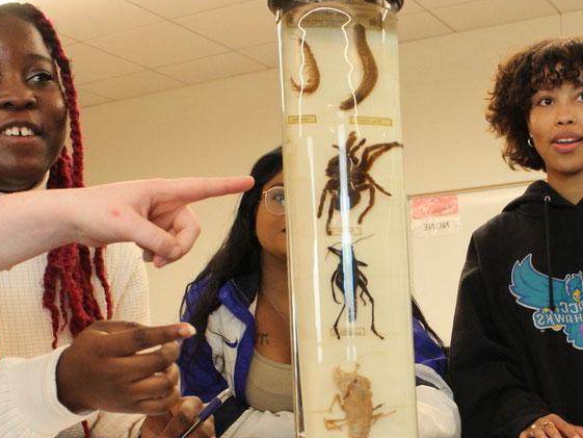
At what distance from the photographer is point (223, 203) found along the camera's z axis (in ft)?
19.0

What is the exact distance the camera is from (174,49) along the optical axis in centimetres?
529

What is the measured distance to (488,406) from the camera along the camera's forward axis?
1.53 metres

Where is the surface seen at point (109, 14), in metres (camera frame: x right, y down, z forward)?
(-0.85, -0.96, 4.71)

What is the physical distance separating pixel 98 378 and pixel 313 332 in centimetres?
38

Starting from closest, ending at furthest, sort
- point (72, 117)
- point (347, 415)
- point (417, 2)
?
point (347, 415)
point (72, 117)
point (417, 2)

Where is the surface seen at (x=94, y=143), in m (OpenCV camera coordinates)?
(-1.25, -0.48, 6.38)

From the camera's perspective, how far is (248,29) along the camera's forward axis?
4.98 metres

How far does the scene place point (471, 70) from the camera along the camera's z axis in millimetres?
5052

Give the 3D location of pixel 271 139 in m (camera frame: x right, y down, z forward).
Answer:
(-0.11, -0.46, 5.75)

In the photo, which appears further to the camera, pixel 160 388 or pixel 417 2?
pixel 417 2

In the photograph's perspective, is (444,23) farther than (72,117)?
Yes

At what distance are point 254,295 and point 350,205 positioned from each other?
1320mm

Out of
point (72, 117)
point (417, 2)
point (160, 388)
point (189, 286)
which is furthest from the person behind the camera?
point (417, 2)

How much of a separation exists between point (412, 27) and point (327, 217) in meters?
4.51

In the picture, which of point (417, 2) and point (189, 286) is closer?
point (189, 286)

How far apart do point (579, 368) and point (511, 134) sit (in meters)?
0.69

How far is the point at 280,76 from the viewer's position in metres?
0.68

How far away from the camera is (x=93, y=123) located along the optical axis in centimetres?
636

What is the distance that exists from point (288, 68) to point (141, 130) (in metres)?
5.62

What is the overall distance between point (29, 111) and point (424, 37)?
3.91 metres

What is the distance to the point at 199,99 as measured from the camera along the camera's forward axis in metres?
5.96

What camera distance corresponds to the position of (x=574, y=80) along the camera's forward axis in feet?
6.16
